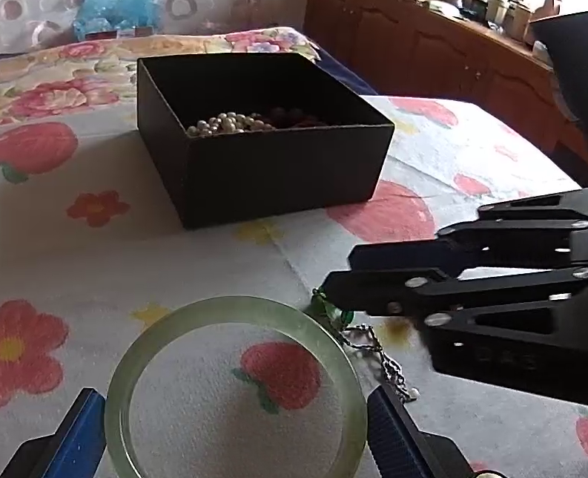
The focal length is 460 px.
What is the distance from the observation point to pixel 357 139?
10.11 inches

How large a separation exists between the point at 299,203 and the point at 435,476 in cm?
20.5

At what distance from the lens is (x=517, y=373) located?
111 mm

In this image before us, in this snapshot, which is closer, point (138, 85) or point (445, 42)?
point (138, 85)

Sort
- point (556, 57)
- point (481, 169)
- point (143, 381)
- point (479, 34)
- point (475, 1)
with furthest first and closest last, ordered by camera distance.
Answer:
point (475, 1), point (479, 34), point (481, 169), point (143, 381), point (556, 57)

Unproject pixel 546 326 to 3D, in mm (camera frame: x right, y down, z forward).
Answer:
(74, 23, 116)

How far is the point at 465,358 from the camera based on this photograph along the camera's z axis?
0.121 meters

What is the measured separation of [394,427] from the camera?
96mm

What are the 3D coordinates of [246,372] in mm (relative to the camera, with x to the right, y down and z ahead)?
(-19, 55, 183)

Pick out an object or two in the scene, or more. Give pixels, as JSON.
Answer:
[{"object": "green bangle", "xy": [236, 418]}]

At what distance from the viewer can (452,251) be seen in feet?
0.613

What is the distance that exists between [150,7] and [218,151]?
1958 millimetres

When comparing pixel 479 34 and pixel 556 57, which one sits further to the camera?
pixel 479 34

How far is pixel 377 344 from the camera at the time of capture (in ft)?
0.680

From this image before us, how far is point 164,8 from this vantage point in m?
1.881

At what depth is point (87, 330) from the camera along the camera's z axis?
181mm

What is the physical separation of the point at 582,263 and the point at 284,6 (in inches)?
92.43

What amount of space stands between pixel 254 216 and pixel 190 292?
0.068m
